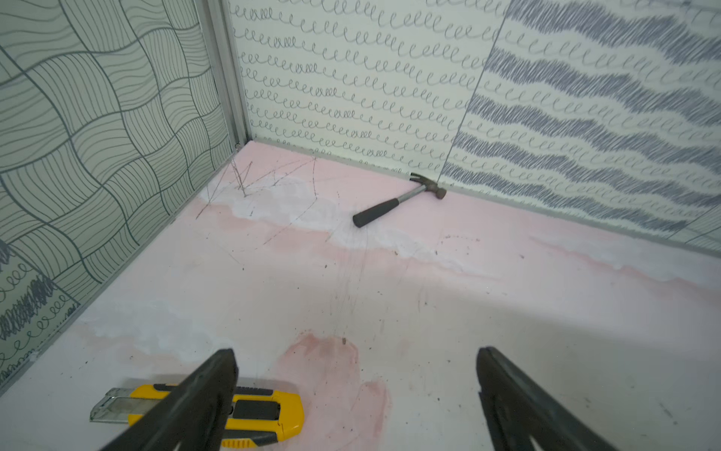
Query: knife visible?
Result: Yep
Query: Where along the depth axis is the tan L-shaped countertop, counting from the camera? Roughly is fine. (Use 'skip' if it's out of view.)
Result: skip
